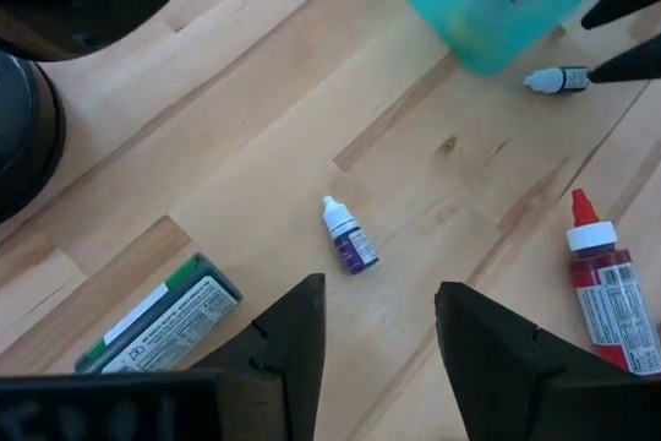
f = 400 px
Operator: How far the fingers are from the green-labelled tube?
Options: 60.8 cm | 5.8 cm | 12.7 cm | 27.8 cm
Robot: 12.7 cm
